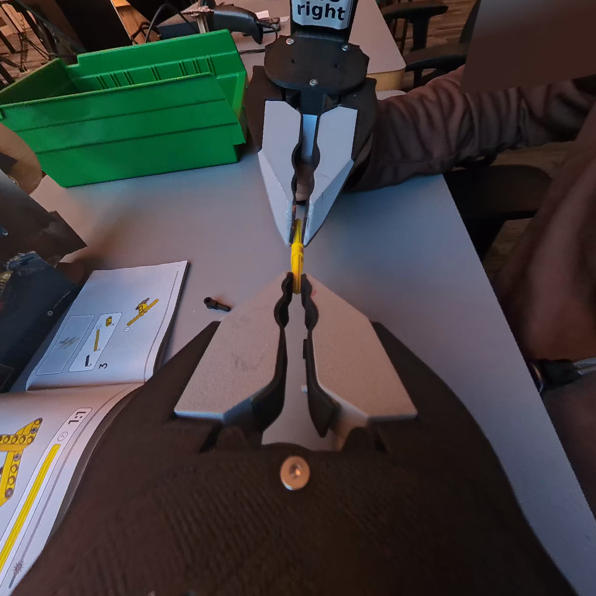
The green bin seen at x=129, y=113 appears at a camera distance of 29 cm.
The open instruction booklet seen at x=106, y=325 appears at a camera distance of 22 cm.
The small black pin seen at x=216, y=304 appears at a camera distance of 21 cm.
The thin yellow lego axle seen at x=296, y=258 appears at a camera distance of 15 cm.
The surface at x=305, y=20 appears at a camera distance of 17 cm.
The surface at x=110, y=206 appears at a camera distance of 33 cm.
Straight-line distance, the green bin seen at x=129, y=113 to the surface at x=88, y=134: 6 cm.
